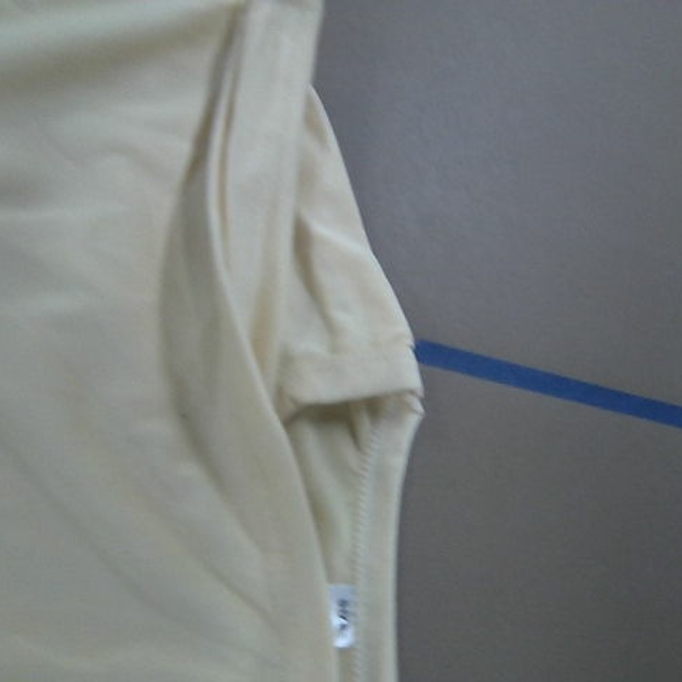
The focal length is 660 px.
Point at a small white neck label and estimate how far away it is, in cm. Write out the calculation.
Location: (340, 593)
Opposite edges: (342, 584), (342, 647)
Apparent span = 647 - 584 = 63 px
Real span ≈ 2.0 cm
Distance from the camera = focal length × real span / apparent span = 660 × 2.0 / 63 = 21.0 cm
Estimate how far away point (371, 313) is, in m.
0.25
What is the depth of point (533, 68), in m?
0.32
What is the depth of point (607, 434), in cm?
28.4
